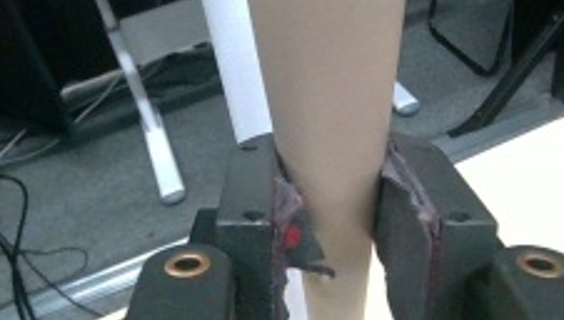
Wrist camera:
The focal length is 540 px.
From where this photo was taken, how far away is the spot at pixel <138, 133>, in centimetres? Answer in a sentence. The spot at pixel <138, 133> lies at roughly 173.3 centimetres from the camera.
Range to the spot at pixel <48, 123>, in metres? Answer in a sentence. The camera sees the spot at pixel <48, 123> at a depth of 1.747 metres.
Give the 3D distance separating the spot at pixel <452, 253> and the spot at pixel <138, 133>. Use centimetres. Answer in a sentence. The spot at pixel <452, 253> and the spot at pixel <138, 133> are 172.7 centimetres apart.
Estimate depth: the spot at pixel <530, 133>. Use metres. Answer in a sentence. Relative to the camera, the spot at pixel <530, 133> sits at a depth of 0.574 metres.
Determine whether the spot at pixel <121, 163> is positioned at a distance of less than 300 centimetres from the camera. yes
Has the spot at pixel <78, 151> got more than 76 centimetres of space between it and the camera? yes
